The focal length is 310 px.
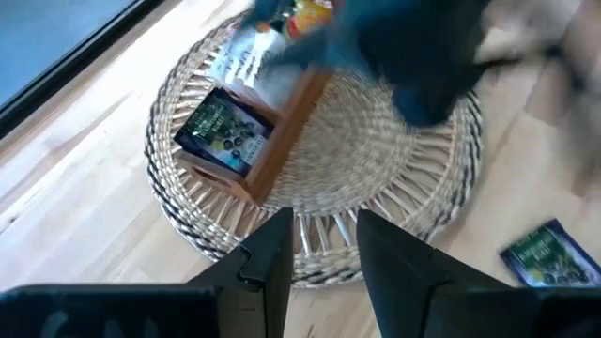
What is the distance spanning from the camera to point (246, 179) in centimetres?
27.7

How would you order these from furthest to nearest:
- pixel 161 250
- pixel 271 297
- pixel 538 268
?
pixel 161 250, pixel 538 268, pixel 271 297

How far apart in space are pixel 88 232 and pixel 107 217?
2.3cm

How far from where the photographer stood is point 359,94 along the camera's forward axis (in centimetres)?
35.6

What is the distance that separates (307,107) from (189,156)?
0.440 feet

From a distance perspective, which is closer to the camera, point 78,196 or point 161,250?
point 161,250

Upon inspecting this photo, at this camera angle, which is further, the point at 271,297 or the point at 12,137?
the point at 12,137

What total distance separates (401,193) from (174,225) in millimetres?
233

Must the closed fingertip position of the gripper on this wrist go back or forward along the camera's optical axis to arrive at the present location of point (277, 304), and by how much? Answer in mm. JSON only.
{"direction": "back", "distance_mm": 35}

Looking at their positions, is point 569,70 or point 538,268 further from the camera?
point 569,70

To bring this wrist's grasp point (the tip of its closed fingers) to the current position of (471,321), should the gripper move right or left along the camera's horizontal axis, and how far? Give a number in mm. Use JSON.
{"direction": "right", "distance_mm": 17}

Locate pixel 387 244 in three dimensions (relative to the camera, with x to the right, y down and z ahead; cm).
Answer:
(2.2, 1.9, 7.8)

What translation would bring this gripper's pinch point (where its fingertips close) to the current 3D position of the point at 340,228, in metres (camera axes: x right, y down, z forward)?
(0.026, 0.036, 0.185)

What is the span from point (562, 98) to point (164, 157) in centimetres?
44.9

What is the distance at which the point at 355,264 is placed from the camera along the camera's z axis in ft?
0.91

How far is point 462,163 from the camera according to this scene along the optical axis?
0.31 metres

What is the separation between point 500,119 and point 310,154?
21.1 cm

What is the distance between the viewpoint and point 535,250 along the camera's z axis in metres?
0.27

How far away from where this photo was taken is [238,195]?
0.30m

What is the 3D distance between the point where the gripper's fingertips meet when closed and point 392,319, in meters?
0.04

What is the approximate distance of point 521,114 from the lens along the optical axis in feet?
1.08

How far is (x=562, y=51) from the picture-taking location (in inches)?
14.06

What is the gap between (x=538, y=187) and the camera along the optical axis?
0.29 meters

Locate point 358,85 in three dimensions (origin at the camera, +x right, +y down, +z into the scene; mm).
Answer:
(65, -102, 361)

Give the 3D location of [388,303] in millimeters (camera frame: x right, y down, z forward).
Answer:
(22, 34, 79)

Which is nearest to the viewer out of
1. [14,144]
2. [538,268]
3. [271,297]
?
[271,297]

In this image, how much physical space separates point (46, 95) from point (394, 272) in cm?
51.2
